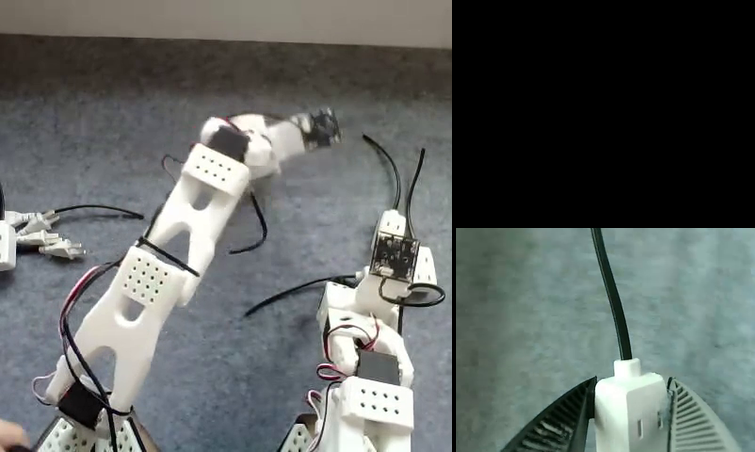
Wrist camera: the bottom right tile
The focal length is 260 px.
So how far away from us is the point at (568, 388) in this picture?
The point at (568, 388) appears at a camera distance of 18.3 centimeters.
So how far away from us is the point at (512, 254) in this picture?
The point at (512, 254) appears at a camera distance of 20.2 centimeters.
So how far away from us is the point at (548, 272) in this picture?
The point at (548, 272) appears at a camera distance of 18.7 centimeters.
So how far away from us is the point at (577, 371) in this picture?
The point at (577, 371) appears at a camera distance of 17.9 centimeters.
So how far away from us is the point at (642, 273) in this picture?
The point at (642, 273) appears at a camera distance of 15.5 centimeters.
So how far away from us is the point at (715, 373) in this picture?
The point at (715, 373) appears at a camera distance of 13.7 centimeters.
